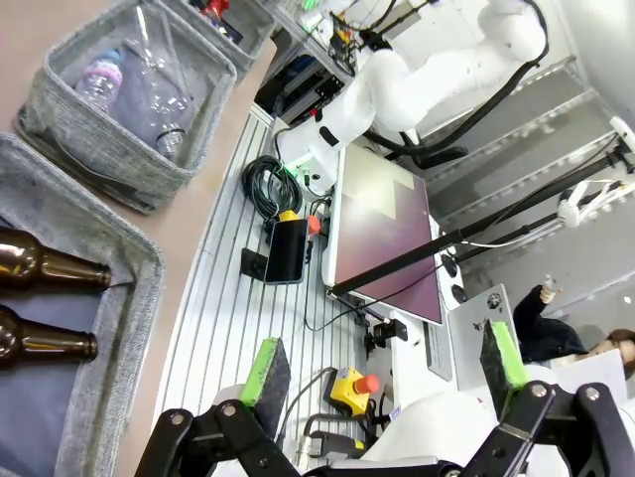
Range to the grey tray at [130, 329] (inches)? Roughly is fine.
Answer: approximately 11 inches
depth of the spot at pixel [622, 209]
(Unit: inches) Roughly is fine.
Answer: approximately 77 inches
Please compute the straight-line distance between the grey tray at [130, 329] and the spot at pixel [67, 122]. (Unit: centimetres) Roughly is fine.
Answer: approximately 21 centimetres
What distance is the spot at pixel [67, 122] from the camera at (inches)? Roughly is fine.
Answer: approximately 11 inches
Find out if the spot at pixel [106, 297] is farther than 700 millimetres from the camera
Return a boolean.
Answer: false
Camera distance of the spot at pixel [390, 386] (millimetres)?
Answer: approximately 785 millimetres
